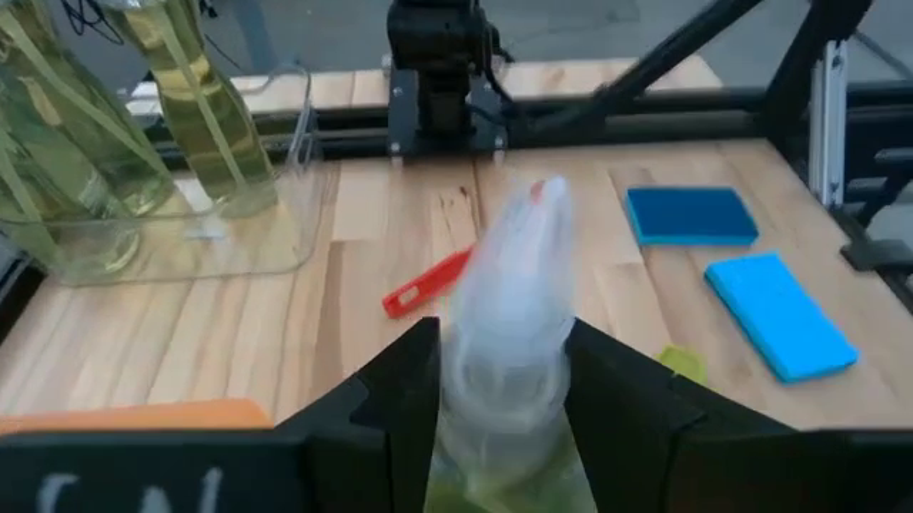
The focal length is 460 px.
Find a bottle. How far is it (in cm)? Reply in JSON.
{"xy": [207, 116], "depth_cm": 32.7}
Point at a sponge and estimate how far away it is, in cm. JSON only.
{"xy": [682, 215], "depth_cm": 42.4}
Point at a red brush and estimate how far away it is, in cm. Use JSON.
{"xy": [425, 287], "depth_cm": 37.7}
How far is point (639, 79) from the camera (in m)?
0.449
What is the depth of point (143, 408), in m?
0.264
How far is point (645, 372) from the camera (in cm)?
7.6
